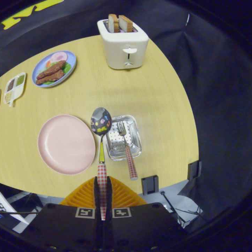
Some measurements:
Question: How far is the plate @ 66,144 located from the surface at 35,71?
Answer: about 37.6 centimetres

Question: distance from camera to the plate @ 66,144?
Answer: about 30.9 centimetres

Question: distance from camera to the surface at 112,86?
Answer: about 34.8 centimetres

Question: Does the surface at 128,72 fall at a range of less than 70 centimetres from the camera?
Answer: yes

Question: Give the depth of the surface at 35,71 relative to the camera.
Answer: about 29.2 centimetres

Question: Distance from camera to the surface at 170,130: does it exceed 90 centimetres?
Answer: no

